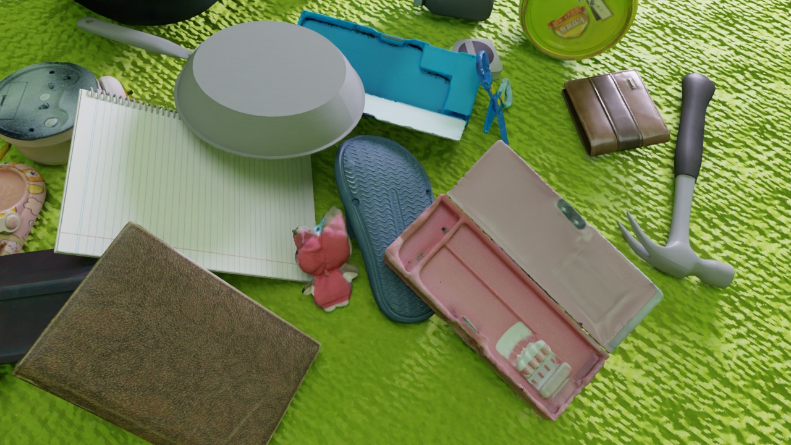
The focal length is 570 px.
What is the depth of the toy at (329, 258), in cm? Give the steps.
Edges: (324, 215), (347, 304)
Physical size parallel to the image plane: about 9.6 cm
Size in pixels = sqrt((347 - 324)^2 + (304 - 215)^2) = 92 px
Depth = focal length * physical size / size in pixels = 570 * 9.6 / 92 = 59.5 cm
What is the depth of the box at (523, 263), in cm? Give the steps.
Edges: (433, 201), (603, 365)
Physical size parallel to the image plane: about 23.7 cm
Size in pixels = sqrt((603 - 433)^2 + (365 - 201)^2) = 236 px
Depth = focal length * physical size / size in pixels = 570 * 23.7 / 236 = 57.2 cm
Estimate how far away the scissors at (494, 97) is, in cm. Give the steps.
Edges: (480, 51), (508, 144)
Physical size parallel to the image plane: about 12.1 cm
Size in pixels = sqrt((508 - 480)^2 + (144 - 51)^2) = 97 px
Depth = focal length * physical size / size in pixels = 570 * 12.1 / 97 = 71.1 cm
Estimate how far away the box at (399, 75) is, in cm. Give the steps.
Edges: (297, 23), (477, 73)
Physical size parallel to the image plane: about 22.9 cm
Size in pixels = sqrt((477 - 297)^2 + (73 - 23)^2) = 187 px
Depth = focal length * physical size / size in pixels = 570 * 22.9 / 187 = 69.8 cm
